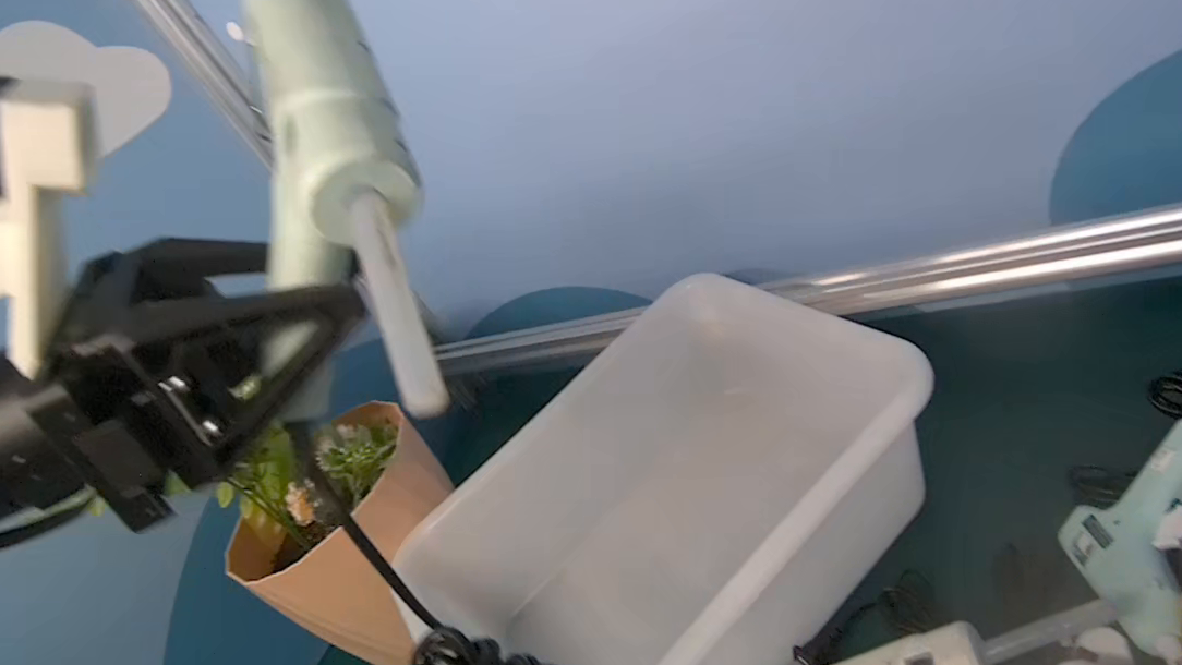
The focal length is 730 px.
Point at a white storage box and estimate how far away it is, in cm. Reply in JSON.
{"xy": [666, 533], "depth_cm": 68.2}
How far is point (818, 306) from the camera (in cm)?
72.9
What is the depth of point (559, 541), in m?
0.707
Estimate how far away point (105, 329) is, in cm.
25.5
